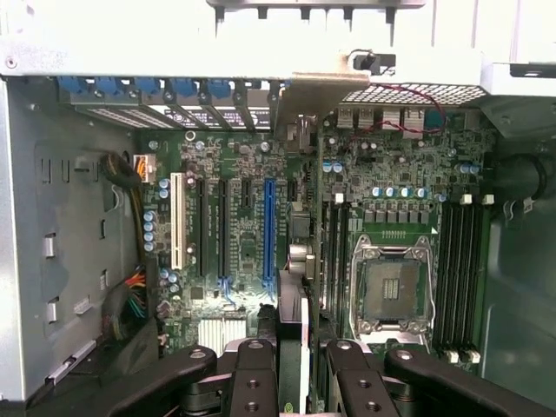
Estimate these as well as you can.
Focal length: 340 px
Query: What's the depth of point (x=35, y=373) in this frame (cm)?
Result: 18.3 centimeters
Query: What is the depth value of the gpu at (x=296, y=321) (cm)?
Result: 12.5 centimeters
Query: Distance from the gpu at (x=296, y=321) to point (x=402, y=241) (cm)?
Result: 22.2 centimeters
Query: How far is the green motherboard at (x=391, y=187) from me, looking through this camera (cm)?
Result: 31.3 centimeters
